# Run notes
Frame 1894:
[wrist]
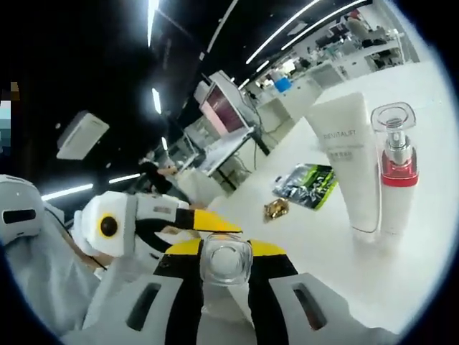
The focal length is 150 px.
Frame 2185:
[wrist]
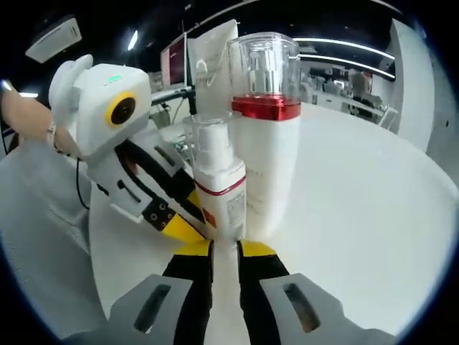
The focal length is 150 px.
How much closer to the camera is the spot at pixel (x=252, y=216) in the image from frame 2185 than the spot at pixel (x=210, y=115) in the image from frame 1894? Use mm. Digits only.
667

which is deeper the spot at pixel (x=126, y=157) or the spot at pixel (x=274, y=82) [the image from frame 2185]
spot at pixel (x=126, y=157)

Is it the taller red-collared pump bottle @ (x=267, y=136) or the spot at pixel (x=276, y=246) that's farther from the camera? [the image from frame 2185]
spot at pixel (x=276, y=246)

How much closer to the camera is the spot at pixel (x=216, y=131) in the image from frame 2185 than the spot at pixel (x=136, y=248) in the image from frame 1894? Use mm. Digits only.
74

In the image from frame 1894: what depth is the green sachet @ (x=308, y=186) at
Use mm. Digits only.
304

